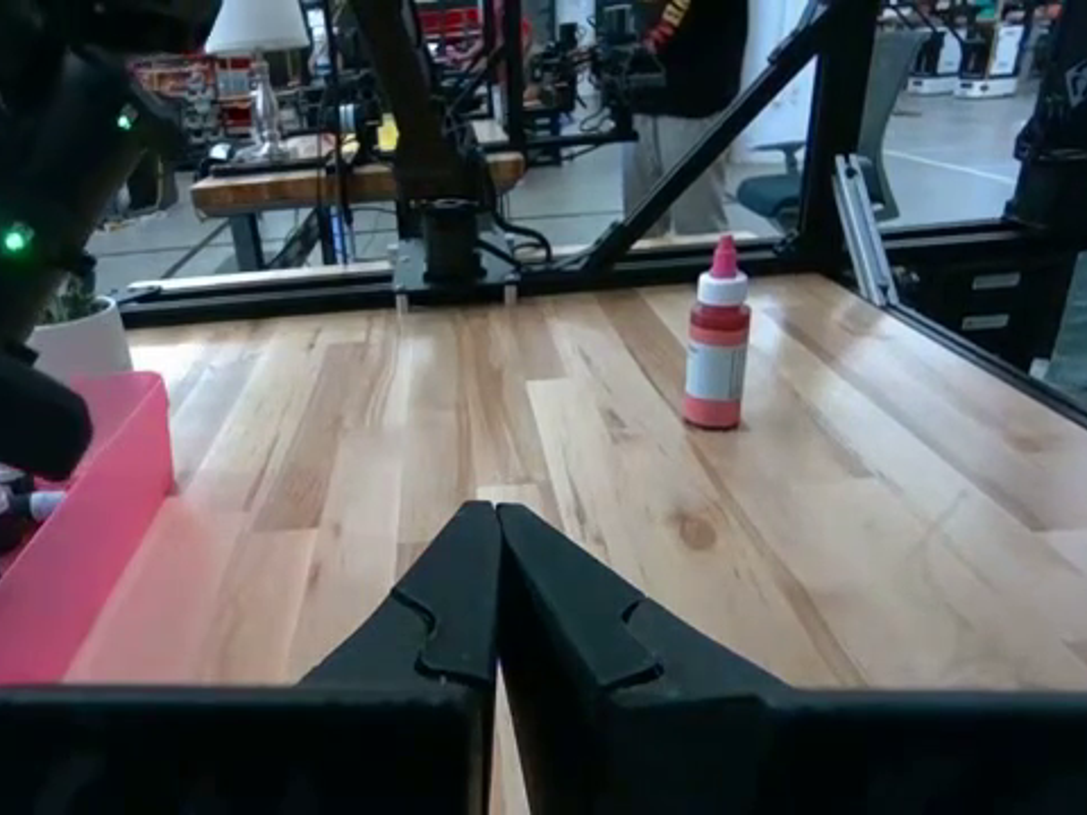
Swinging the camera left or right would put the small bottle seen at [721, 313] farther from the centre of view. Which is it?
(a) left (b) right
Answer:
a
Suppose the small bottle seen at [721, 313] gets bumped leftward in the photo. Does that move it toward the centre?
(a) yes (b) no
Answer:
a
